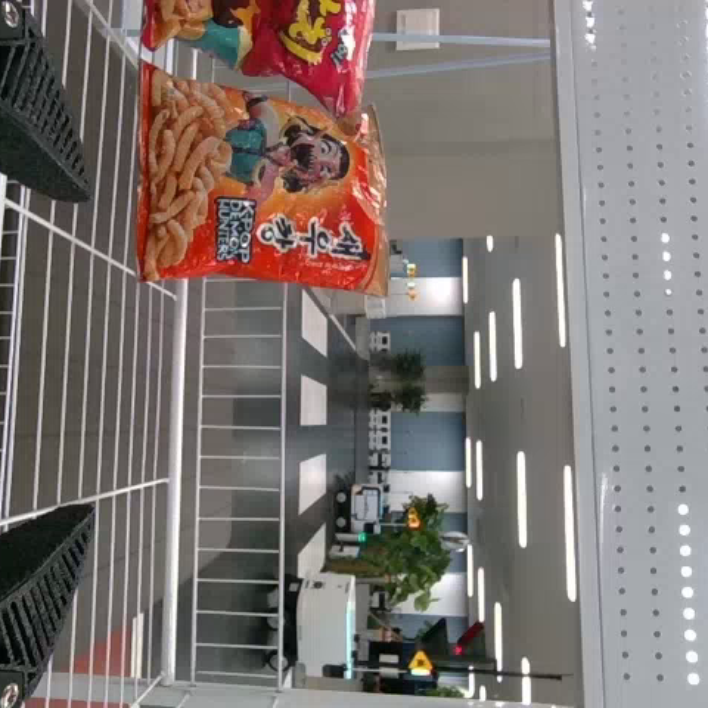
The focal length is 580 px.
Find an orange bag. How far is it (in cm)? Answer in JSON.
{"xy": [260, 192], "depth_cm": 46.1}
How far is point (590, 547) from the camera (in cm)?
46.1
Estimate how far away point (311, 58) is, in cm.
48.6
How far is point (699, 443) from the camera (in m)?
0.462
